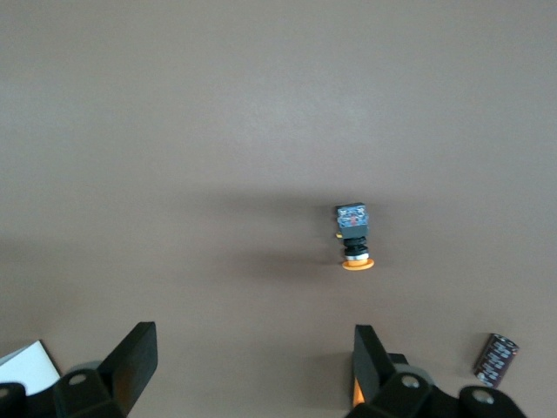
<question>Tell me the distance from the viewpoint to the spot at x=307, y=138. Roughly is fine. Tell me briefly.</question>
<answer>The spot at x=307, y=138 is at a depth of 42 centimetres.</answer>
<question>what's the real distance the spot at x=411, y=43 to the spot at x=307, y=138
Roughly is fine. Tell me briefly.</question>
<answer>The spot at x=411, y=43 and the spot at x=307, y=138 sit about 16 centimetres from each other.</answer>
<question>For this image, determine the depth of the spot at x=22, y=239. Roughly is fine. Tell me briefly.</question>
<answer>The distance from the camera to the spot at x=22, y=239 is 47 centimetres.</answer>
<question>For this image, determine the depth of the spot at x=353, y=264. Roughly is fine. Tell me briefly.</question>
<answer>The estimated depth of the spot at x=353, y=264 from the camera is 42 centimetres.</answer>
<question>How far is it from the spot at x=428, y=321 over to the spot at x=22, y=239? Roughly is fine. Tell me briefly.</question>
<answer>Between the spot at x=428, y=321 and the spot at x=22, y=239, the distance is 57 centimetres.</answer>
